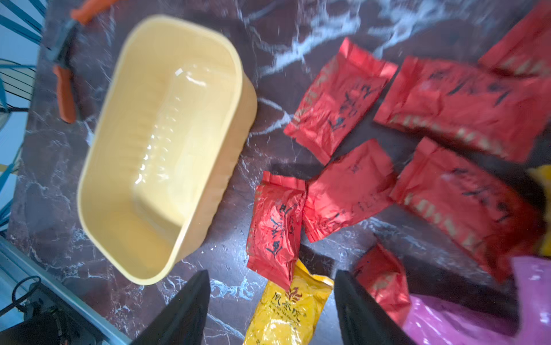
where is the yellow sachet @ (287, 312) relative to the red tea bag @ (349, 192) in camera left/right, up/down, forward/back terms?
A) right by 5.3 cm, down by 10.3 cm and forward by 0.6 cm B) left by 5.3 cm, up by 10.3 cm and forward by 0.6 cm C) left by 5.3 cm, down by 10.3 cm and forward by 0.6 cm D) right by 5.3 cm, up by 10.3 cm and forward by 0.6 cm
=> C
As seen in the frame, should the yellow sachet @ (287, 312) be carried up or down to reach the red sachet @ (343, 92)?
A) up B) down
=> A
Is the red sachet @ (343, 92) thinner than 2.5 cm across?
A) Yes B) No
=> B
